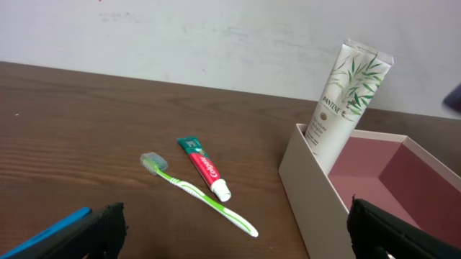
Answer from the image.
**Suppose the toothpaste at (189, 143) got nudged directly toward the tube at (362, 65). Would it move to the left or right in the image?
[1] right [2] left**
1

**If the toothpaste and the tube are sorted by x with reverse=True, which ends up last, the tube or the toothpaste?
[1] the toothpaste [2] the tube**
1

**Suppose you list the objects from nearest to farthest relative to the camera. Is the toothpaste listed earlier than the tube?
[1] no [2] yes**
1

